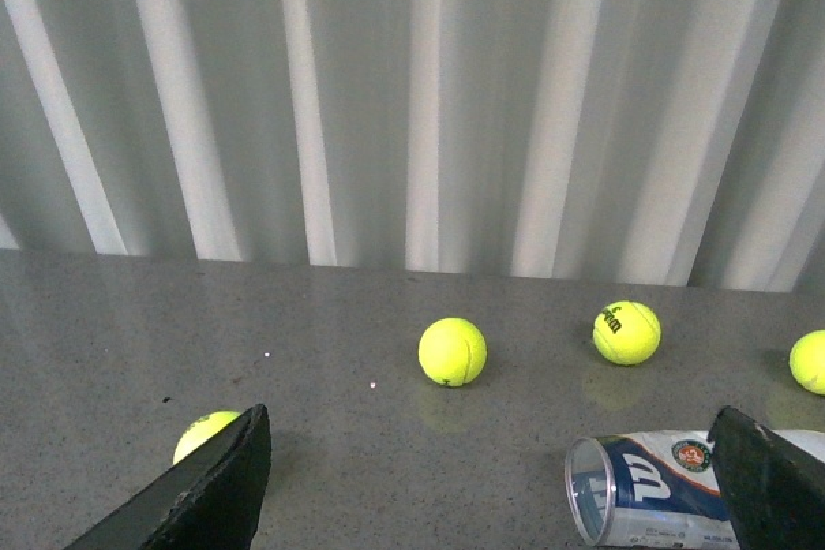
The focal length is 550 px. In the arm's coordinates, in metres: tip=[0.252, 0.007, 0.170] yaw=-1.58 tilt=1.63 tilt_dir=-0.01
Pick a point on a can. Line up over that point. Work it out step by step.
Can: pixel (655, 489)
Where the gripper would land: below the picture
Error right in the picture ≈ 0.143 m
Error up in the picture ≈ 0.192 m
Picture right, in the arm's axes = (cos(yaw), sin(yaw)) = (cos(-1.58), sin(-1.58)) = (-0.009, -1.000)
Picture up, in the arm's axes = (-sin(yaw), cos(yaw)) = (1.000, -0.009)
Move = error right × picture right + error up × picture up = 0.143 × (-0.009, -1.000) + 0.192 × (1.000, -0.009) = (0.191, -0.145) m
Target = tip + move = (0.252, 0.007) + (0.191, -0.145) = (0.443, -0.138) m
Distance to move = √(0.191² + (-0.145)²) = 0.240 m
Lined up to begin with (within 0.02 m)? 0.240 ≥ 0.02, so no
